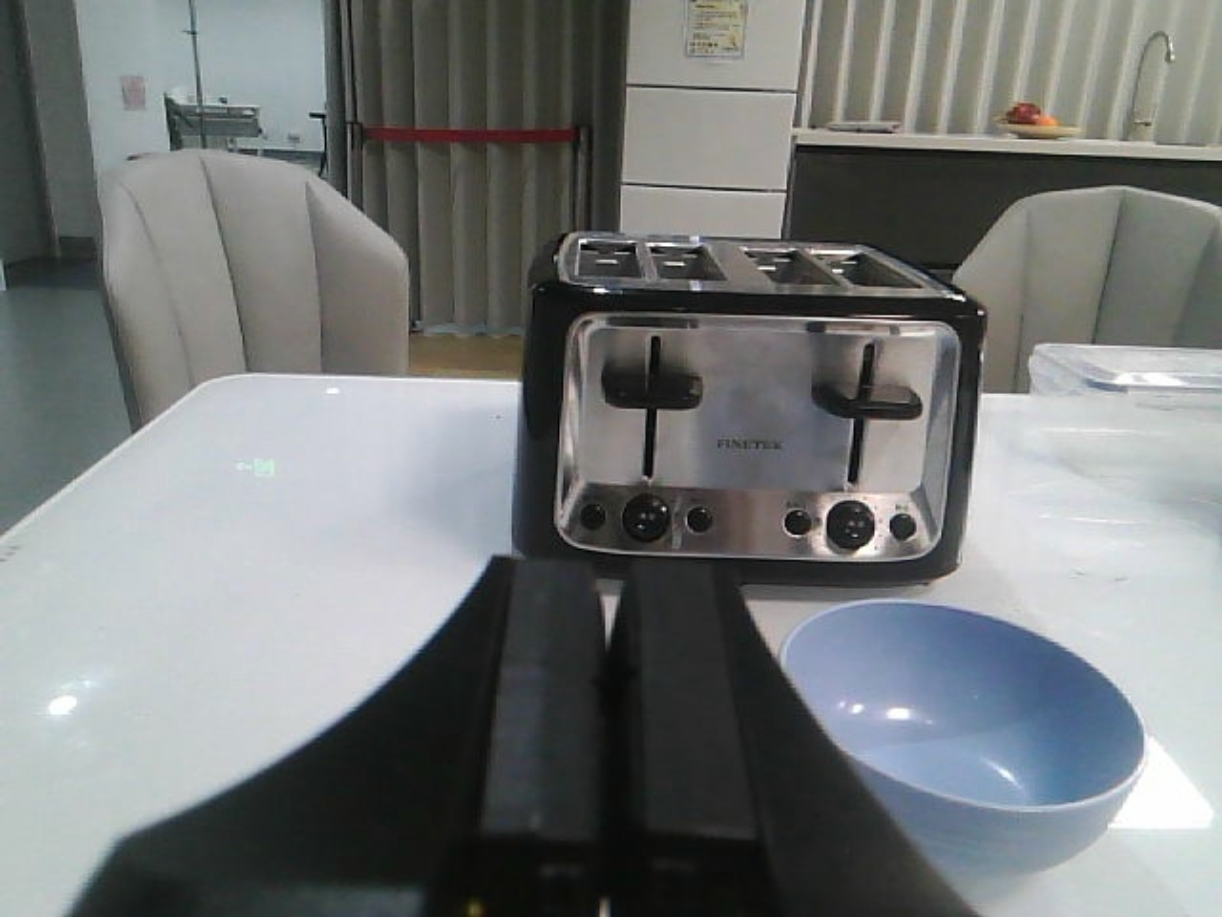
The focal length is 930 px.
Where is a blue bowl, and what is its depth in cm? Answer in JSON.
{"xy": [961, 730], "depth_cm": 41.4}
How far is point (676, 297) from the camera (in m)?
0.496
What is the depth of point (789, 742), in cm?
8.3
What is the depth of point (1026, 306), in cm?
169.7
